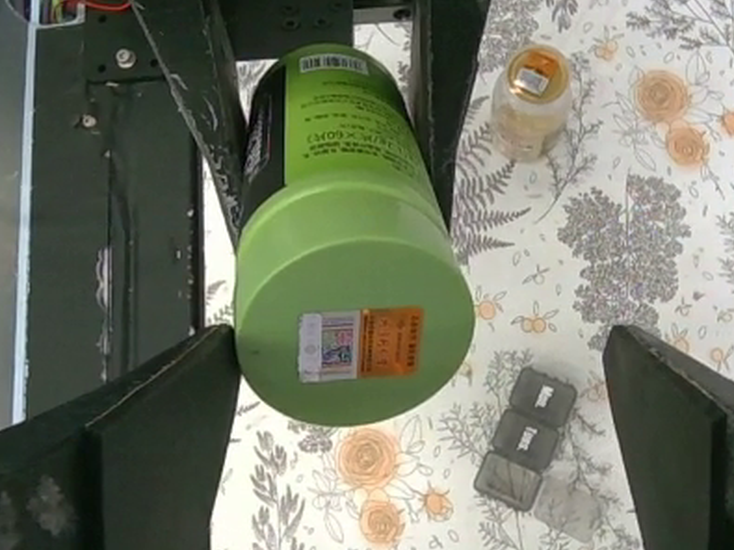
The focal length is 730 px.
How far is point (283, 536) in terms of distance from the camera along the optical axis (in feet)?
1.616

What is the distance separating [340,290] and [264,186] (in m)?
0.036

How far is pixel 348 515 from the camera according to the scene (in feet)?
1.603

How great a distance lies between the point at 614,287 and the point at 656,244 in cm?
4.3

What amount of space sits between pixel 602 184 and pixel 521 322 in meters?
0.113

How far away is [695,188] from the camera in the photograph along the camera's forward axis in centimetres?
49.0

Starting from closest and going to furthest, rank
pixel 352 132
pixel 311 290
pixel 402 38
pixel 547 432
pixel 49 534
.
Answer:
pixel 49 534, pixel 311 290, pixel 352 132, pixel 547 432, pixel 402 38

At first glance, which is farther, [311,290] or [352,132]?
[352,132]

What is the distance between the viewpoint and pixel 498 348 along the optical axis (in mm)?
492

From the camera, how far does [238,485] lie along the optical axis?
50.2cm

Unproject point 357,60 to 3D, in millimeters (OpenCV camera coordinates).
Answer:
(-3, -63, 213)

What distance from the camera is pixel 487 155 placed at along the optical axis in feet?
1.685

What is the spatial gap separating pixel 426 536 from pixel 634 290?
0.215 metres

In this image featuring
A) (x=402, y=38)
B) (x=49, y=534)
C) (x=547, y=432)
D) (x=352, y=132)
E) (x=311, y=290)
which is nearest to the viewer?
(x=49, y=534)

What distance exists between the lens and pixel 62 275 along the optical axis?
53.8 centimetres

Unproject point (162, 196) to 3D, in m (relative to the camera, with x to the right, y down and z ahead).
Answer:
(-0.147, -0.057, 0.538)

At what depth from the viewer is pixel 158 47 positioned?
18.2cm

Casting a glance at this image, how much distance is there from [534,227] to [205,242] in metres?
0.234

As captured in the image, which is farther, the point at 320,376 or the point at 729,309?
the point at 729,309

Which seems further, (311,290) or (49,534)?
(311,290)

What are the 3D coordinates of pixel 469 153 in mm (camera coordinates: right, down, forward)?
(73, -87, 516)

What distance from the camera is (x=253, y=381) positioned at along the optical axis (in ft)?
0.492

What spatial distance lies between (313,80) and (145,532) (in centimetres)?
12.9
